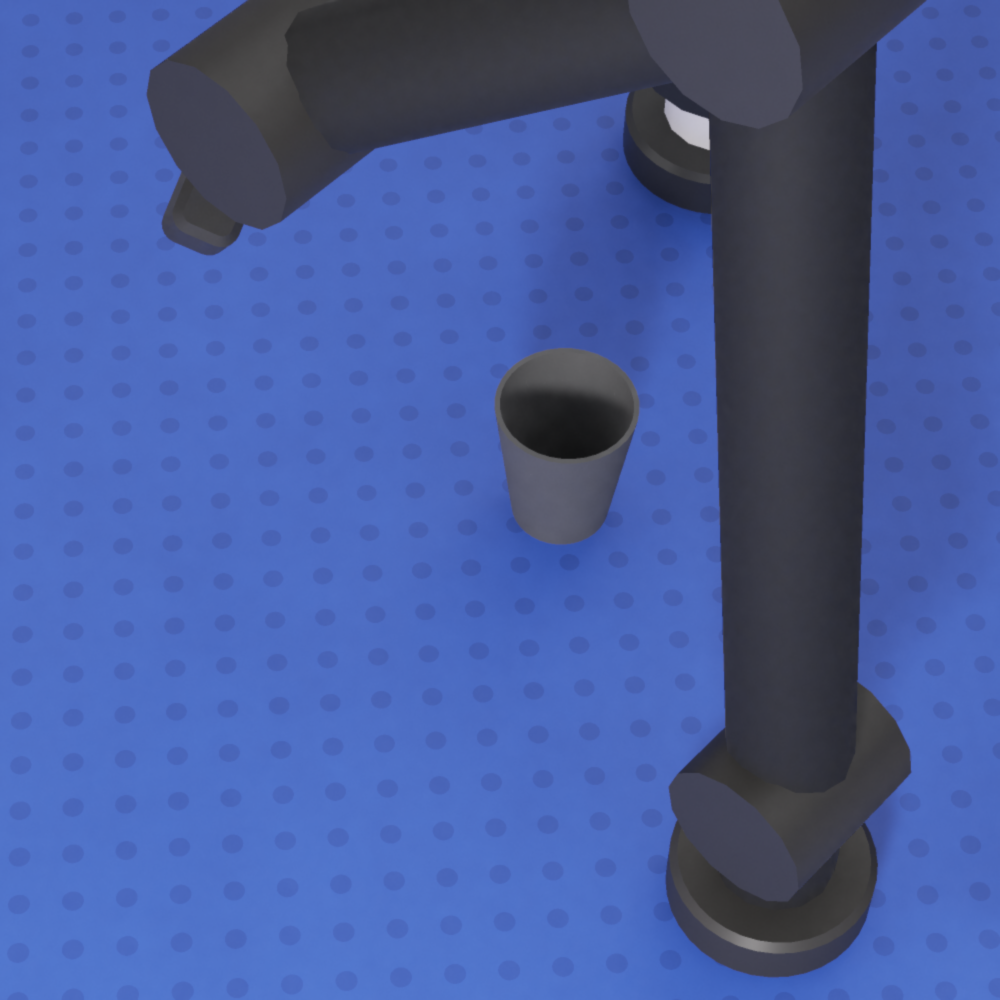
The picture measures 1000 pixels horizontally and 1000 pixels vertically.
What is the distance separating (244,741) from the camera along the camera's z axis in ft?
5.135

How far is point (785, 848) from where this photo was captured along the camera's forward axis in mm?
1378

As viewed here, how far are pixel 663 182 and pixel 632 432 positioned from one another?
0.856ft

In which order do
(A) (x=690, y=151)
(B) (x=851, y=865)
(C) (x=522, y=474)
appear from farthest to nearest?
(A) (x=690, y=151)
(C) (x=522, y=474)
(B) (x=851, y=865)

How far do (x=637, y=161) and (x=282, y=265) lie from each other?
22.9 cm

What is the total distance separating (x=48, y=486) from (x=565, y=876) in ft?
1.255

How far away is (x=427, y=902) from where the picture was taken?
1.512m

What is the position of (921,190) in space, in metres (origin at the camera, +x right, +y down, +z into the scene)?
(0.262, -0.193, 1.808)

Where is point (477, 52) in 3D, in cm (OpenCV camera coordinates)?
(-0.9, -17.1, 110.9)

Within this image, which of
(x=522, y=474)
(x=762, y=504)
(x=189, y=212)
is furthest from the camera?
(x=522, y=474)

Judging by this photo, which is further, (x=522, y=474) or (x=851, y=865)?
(x=522, y=474)

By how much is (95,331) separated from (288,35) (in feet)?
1.890

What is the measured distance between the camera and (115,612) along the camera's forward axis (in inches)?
63.44

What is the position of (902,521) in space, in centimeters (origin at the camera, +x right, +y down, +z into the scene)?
(23.0, 1.2, 166.1)

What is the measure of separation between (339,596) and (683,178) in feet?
1.157

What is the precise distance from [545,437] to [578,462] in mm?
93

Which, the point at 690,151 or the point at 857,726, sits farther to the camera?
the point at 690,151

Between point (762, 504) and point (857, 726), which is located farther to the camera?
point (857, 726)

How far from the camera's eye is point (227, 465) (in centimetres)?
167.2

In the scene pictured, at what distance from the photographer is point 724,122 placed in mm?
1081

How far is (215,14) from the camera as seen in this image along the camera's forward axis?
188.2 centimetres

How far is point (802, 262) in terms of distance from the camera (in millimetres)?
1117

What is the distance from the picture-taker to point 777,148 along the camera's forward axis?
1074 mm
